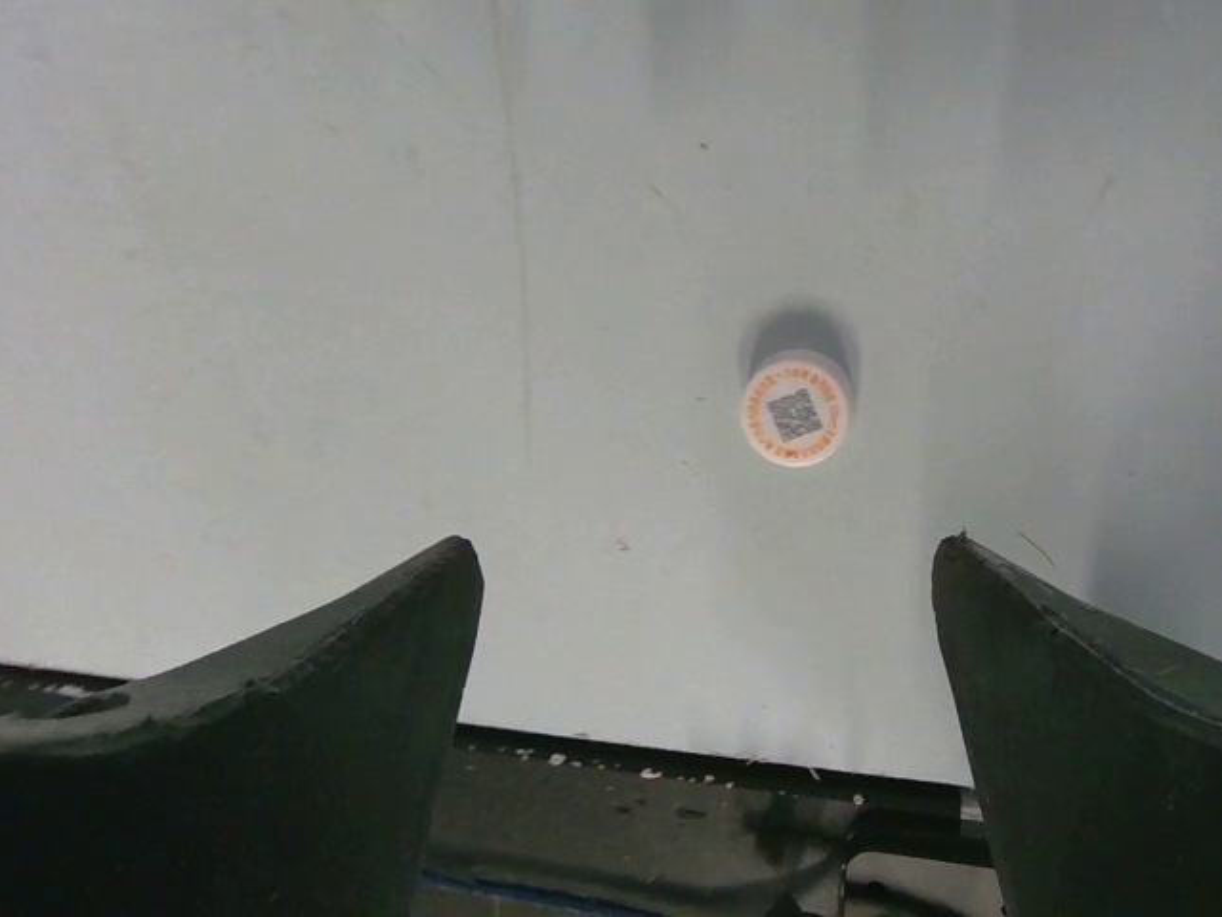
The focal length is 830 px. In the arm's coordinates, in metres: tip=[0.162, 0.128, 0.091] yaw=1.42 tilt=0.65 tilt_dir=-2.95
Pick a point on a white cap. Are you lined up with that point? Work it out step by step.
White cap: pixel (799, 392)
Spot straight below the gripper: (777, 450)
Offset right in the picture ≈ 0.006 m
Offset up in the picture ≈ 0.016 m
Picture right, in the arm's axes = (cos(yaw), sin(yaw)) = (cos(1.42), sin(1.42)) = (0.150, 0.989)
Picture up, in the arm's axes = (-sin(yaw), cos(yaw)) = (-0.989, 0.150)
Move = offset right × picture right + offset up × picture up = 0.006 × (0.150, 0.989) + 0.016 × (-0.989, 0.150) = (-0.015, 0.008) m
New position = tip + move = (0.162, 0.128) + (-0.015, 0.008) = (0.147, 0.136) m
Distance to move = √((-0.015)² + 0.008²) = 0.017 m
Lined up (within 0.02 m)? 0.017 < 0.02, so yes
